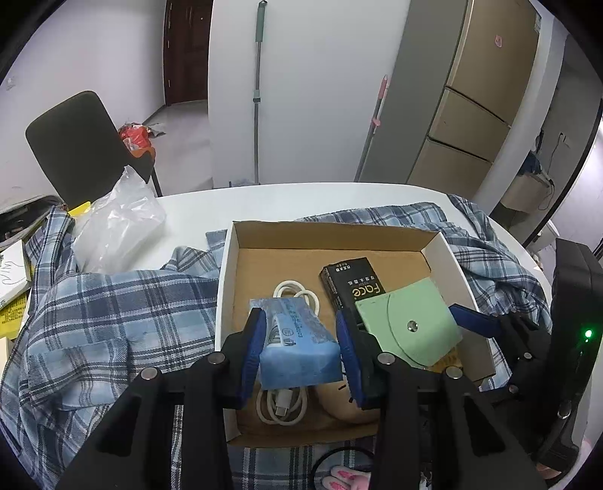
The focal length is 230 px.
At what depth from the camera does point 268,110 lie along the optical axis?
1.016 meters

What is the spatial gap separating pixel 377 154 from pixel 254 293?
127.1cm

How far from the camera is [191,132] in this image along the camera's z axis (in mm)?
2072

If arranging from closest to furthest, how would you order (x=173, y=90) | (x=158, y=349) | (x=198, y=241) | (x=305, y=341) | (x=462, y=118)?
(x=305, y=341) → (x=158, y=349) → (x=198, y=241) → (x=462, y=118) → (x=173, y=90)

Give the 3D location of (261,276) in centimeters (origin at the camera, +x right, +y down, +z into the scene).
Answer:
(-3.7, 2.1, 21.6)

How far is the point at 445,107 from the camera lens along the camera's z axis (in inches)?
25.06

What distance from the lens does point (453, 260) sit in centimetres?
21.9

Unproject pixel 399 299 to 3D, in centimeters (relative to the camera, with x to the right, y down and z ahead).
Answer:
(7.9, 3.6, 17.1)

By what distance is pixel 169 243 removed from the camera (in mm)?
238

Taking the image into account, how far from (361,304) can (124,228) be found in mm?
233

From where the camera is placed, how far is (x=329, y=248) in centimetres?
24.7

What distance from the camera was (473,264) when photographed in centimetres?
26.2

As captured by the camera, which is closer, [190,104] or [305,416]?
[305,416]

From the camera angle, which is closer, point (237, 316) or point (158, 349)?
point (158, 349)

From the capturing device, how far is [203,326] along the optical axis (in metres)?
0.172

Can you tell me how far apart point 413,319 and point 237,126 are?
1.220 m

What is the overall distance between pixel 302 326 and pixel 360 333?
35 mm

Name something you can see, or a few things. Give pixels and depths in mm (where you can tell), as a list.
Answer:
- white round table (301, 196): 322 mm
- coiled white cable (297, 292)
- blue plaid shirt (112, 308): 132 mm
- blue tissue pack (297, 350): 103 mm
- open cardboard box (328, 225): 221 mm
- dark chair (78, 139)
